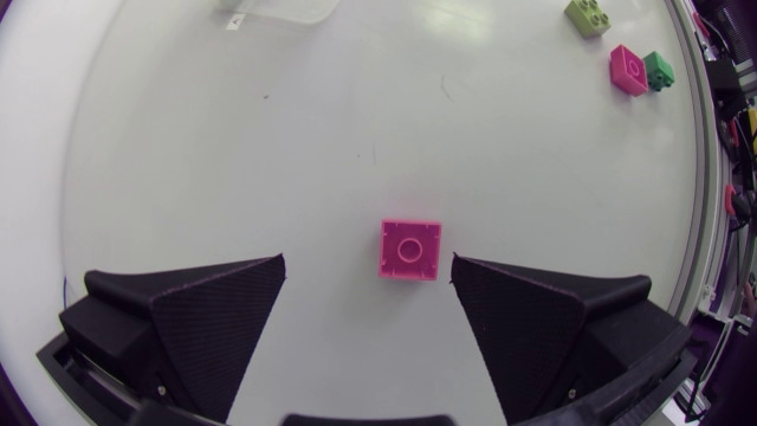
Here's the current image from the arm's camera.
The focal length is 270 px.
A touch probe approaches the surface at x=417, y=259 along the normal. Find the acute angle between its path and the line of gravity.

4°

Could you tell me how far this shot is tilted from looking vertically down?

6°

